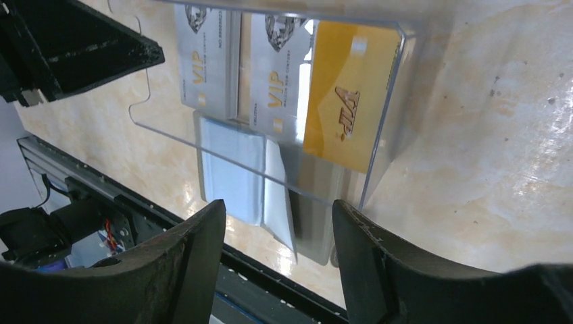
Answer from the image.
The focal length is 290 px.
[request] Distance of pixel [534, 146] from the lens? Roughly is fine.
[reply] The camera is 15 centimetres from pixel [534, 146].
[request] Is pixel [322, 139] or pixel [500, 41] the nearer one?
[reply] Pixel [500, 41] sits closer.
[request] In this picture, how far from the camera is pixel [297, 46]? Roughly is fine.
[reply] About 20 centimetres.
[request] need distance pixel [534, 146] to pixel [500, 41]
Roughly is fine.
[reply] My estimate is 6 centimetres.
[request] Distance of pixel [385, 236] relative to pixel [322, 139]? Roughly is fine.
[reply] It's about 11 centimetres.
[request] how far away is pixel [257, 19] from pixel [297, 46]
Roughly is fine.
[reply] 4 centimetres or so.
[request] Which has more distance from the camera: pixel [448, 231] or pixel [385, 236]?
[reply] Pixel [448, 231] is the farther one.
